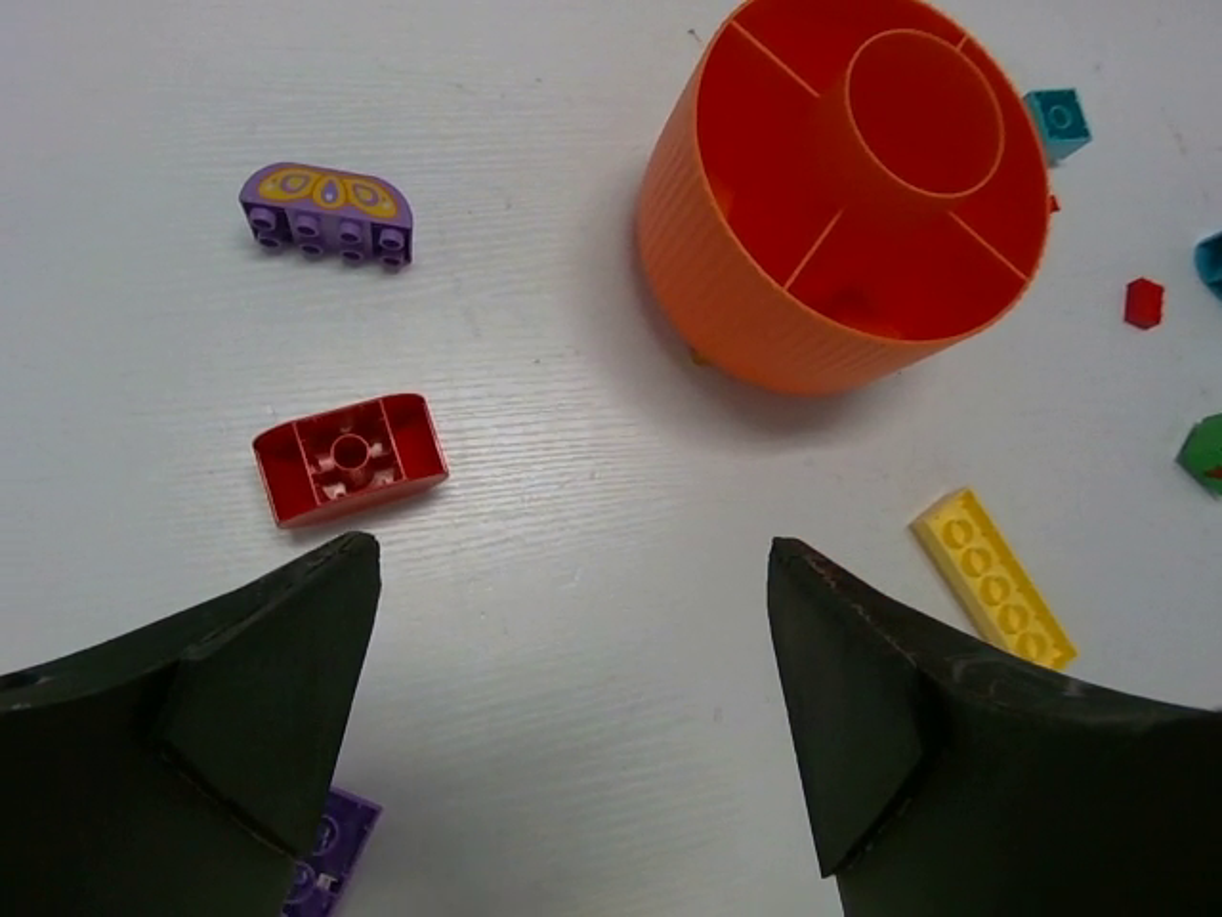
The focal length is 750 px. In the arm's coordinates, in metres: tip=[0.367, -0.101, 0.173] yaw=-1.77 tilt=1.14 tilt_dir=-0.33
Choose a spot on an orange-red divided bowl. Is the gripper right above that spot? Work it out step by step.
Orange-red divided bowl: at (850, 191)
Going straight down, the gripper lands at: (478, 597)
Offset right in the image: about 0.108 m
Offset up in the image: about 0.132 m
Image right, in the arm's axes = (cos(yaw), sin(yaw)) = (cos(-1.77), sin(-1.77)) = (-0.198, -0.980)
Image up, in the arm's axes = (-sin(yaw), cos(yaw)) = (0.980, -0.198)
Move = offset right * image right + offset up * image up = 0.108 * (-0.198, -0.980) + 0.132 * (0.980, -0.198) = (0.108, -0.132) m
Goal = tip + move = (0.367, -0.101) + (0.108, -0.132) = (0.475, -0.233) m
Length of the move = sqrt(0.108^2 + (-0.132)^2) = 0.171 m
Lined up (within 0.02 m)? 0.171 >= 0.02, so no
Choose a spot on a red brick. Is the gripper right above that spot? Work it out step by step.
Red brick: at (348, 461)
Going straight down, the gripper lands at: (478, 597)
Offset right in the image: about -0.052 m
Offset up in the image: about 0.045 m
Image right, in the arm's axes = (cos(yaw), sin(yaw)) = (cos(-1.77), sin(-1.77)) = (-0.198, -0.980)
Image up, in the arm's axes = (-sin(yaw), cos(yaw)) = (0.980, -0.198)
Move = offset right * image right + offset up * image up = -0.052 * (-0.198, -0.980) + 0.045 * (0.980, -0.198) = (0.054, 0.042) m
Goal = tip + move = (0.367, -0.101) + (0.054, 0.042) = (0.421, -0.059) m
Length of the move = sqrt(0.054^2 + 0.042^2) = 0.068 m
Lined up (within 0.02 m)? 0.068 >= 0.02, so no
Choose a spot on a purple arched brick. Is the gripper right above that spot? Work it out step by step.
Purple arched brick: at (329, 213)
Going straight down, the gripper lands at: (478, 597)
Offset right in the image: about -0.066 m
Offset up in the image: about 0.140 m
Image right, in the arm's axes = (cos(yaw), sin(yaw)) = (cos(-1.77), sin(-1.77)) = (-0.198, -0.980)
Image up, in the arm's axes = (-sin(yaw), cos(yaw)) = (0.980, -0.198)
Move = offset right * image right + offset up * image up = -0.066 * (-0.198, -0.980) + 0.140 * (0.980, -0.198) = (0.150, 0.037) m
Goal = tip + move = (0.367, -0.101) + (0.150, 0.037) = (0.517, -0.064) m
Length of the move = sqrt(0.150^2 + 0.037^2) = 0.154 m
Lined up (within 0.02 m)? 0.154 >= 0.02, so no
